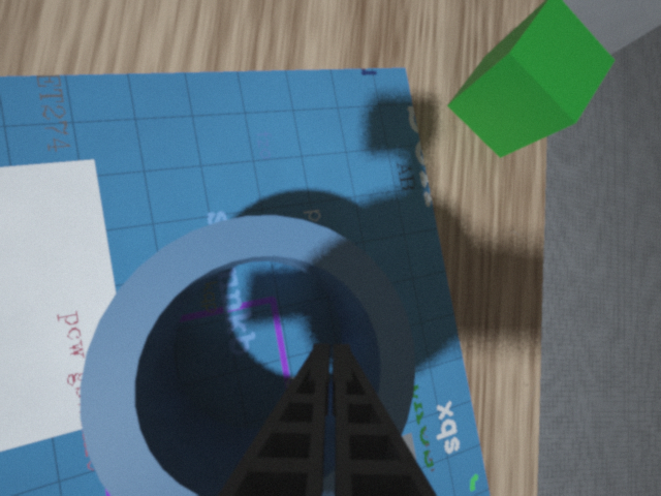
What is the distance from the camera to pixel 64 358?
125mm

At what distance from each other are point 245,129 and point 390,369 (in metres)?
0.12

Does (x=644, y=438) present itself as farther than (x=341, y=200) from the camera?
Yes

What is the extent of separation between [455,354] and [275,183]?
132mm

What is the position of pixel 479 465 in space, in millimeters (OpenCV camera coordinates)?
(80, 117, 168)

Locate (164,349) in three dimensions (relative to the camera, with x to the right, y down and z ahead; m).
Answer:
(-0.064, 0.039, 0.120)

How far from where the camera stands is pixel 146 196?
0.14 meters

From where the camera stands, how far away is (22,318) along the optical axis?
123 mm

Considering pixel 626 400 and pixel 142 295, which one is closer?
pixel 142 295

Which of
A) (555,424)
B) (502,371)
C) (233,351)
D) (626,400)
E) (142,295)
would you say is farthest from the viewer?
(626,400)

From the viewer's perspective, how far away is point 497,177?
0.616 feet

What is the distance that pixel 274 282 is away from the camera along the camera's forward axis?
148 millimetres

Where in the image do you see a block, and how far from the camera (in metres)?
(533, 81), 0.142 metres

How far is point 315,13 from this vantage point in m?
0.17

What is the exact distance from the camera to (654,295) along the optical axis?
1.35 meters

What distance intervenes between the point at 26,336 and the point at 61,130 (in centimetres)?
8.5

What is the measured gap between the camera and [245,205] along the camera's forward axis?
0.15 meters

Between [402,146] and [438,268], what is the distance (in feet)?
0.23
